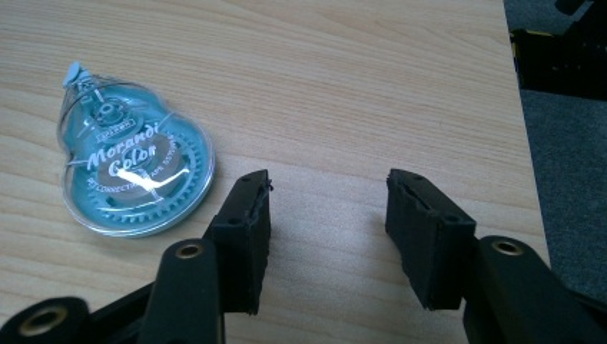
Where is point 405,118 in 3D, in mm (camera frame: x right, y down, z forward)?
(47, -24, 141)

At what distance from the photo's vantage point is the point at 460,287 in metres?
0.071

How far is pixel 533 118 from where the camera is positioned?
3.272 ft

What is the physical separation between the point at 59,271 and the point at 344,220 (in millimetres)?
99

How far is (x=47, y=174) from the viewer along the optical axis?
0.124 metres

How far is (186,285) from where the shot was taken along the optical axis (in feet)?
0.177

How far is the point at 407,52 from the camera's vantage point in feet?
0.538

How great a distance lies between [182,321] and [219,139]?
9.6cm

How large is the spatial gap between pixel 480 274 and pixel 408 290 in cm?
4.4

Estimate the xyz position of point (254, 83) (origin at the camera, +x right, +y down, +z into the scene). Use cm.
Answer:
(-2.4, -4.3, 15.1)

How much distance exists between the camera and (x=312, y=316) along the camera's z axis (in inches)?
3.86

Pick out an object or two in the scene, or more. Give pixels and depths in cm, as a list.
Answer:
- dispenser (133, 168): 10.9 cm

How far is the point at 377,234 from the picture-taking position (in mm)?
112

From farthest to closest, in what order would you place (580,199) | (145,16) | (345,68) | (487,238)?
(580,199), (145,16), (345,68), (487,238)

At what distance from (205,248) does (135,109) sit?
0.089 m

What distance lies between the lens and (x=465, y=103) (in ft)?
0.477

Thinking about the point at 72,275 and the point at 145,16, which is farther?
the point at 145,16

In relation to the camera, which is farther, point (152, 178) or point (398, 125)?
point (398, 125)
